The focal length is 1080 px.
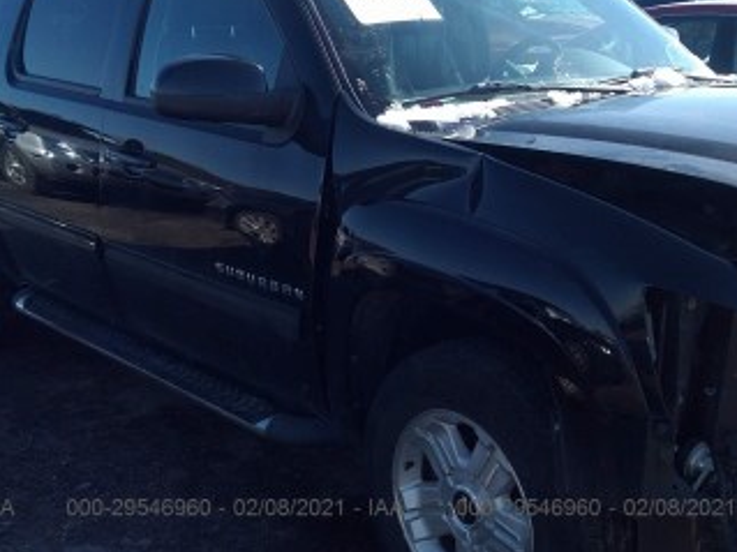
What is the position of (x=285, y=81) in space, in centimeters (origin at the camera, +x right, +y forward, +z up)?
(-26, 341, 62)

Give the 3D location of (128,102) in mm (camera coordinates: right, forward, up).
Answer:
(-906, 4119, 658)

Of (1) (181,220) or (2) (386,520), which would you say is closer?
(2) (386,520)

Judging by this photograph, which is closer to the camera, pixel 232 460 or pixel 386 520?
pixel 386 520

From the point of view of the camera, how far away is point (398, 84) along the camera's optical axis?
3371 mm

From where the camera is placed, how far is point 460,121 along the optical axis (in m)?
3.16

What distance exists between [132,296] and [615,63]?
2.09 m

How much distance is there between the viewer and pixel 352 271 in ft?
10.3

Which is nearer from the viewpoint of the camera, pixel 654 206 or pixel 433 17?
pixel 654 206

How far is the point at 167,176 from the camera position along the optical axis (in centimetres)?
388

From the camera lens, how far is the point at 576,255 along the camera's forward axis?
2.54 metres

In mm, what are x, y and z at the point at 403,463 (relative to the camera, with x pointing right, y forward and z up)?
(103, 3150, -541)

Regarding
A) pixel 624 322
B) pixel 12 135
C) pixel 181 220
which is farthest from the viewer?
pixel 12 135

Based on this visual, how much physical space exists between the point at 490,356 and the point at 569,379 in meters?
0.28

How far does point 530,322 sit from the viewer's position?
263 centimetres

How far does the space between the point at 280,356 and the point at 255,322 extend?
0.51 ft

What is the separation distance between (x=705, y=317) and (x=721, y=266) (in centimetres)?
18

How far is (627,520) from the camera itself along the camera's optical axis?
2650 mm

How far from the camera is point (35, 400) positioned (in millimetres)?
5096

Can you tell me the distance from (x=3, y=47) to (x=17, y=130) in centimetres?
45

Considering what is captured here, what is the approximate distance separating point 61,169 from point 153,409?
1.16 m

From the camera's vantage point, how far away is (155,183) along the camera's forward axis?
155 inches

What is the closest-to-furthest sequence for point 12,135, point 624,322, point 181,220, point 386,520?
point 624,322 → point 386,520 → point 181,220 → point 12,135
